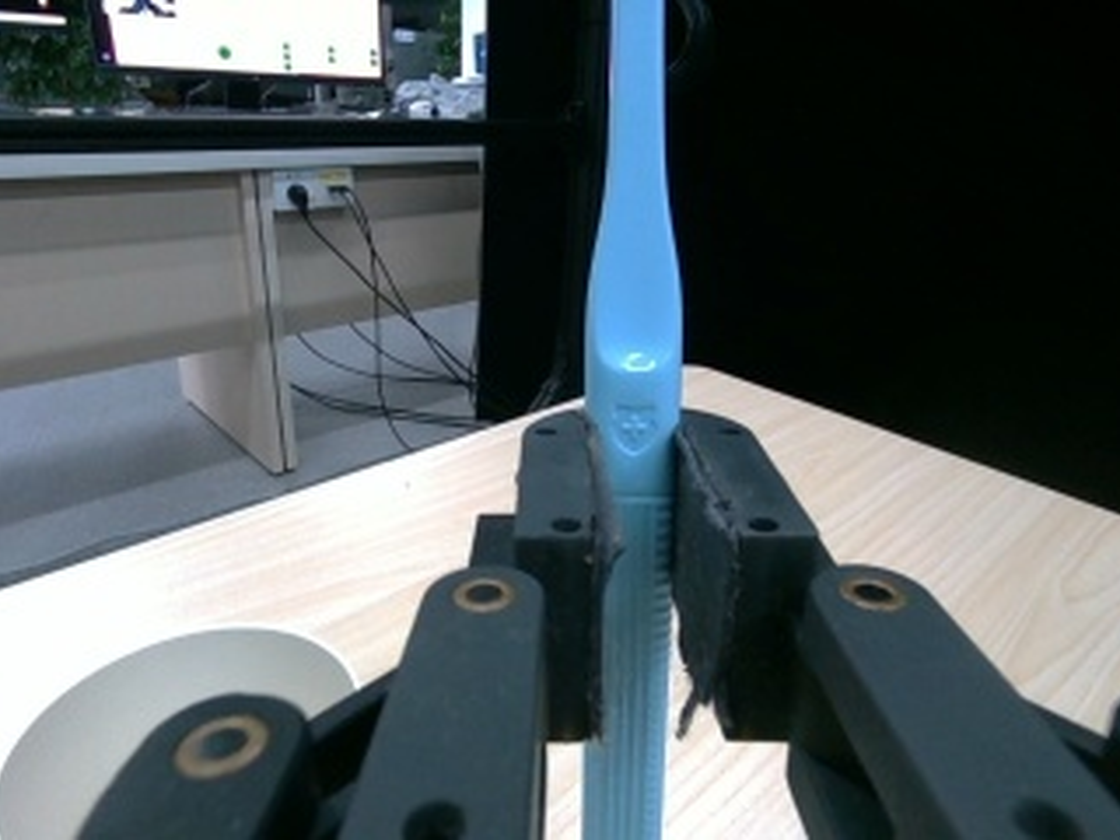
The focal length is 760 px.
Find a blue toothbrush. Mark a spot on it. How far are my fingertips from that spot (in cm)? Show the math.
Where the fingertips would meet: at (639, 463), depth ≈ 11.2 cm
Blue toothbrush: at (635, 309), depth ≈ 9.4 cm
Ahead = object depth − fingertip depth = 9.4 − 11.2 = -1.8 cm
Right of the fingertips ≈ -0.2 cm
Down from the fingertips ≈ -2.0 cm
Total distance = √(ahead² + right² + down²) = √((-1.8)² + (-0.2)² + (-2.0)²) = 2.7 cm
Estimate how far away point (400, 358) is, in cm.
197.6
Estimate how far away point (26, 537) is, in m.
1.39
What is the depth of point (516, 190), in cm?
135.9
